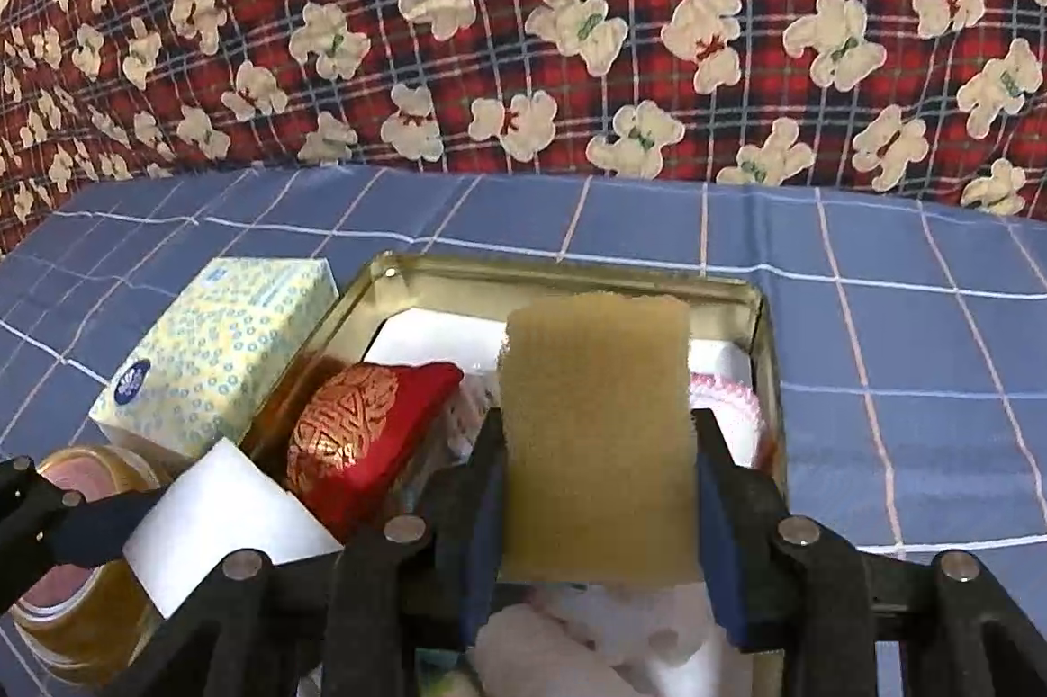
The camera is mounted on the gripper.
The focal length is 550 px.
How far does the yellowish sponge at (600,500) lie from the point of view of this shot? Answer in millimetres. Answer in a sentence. The depth of the yellowish sponge at (600,500) is 104 mm.
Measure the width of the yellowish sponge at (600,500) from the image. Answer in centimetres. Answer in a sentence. The estimated width of the yellowish sponge at (600,500) is 3.7 cm.
